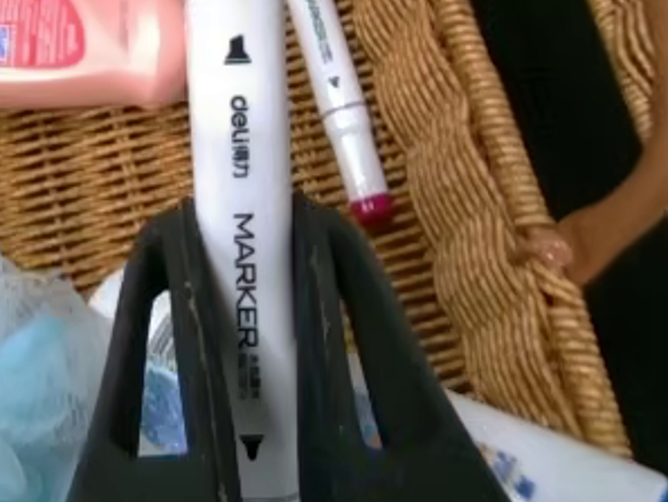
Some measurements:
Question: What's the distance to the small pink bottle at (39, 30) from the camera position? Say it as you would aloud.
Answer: two hundred nineteen millimetres

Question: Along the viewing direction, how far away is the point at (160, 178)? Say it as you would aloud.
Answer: two hundred forty-nine millimetres

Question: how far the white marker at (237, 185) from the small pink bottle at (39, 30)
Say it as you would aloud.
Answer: one hundred forty-five millimetres

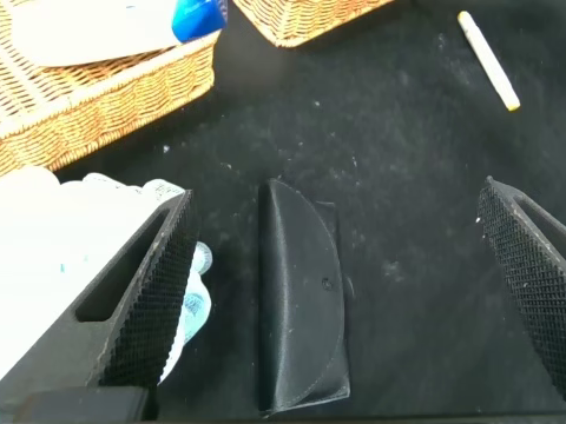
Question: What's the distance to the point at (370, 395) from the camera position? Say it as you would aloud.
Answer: two hundred ninety-four millimetres

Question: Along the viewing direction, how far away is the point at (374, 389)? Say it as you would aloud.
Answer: two hundred ninety-six millimetres

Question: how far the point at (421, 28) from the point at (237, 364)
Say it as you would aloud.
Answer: four hundred fifty-seven millimetres

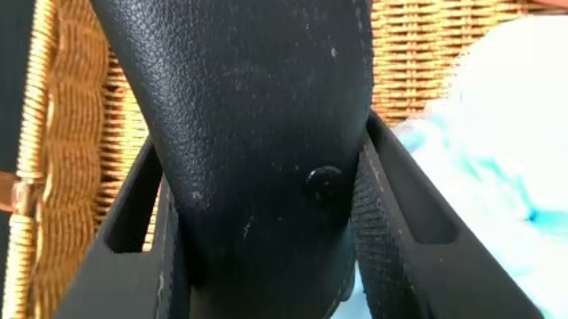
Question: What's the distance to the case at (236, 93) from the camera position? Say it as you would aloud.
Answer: eighty-two millimetres

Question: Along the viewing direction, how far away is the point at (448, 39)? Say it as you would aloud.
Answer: two hundred forty millimetres

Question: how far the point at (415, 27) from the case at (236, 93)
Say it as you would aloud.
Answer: one hundred eighty-eight millimetres

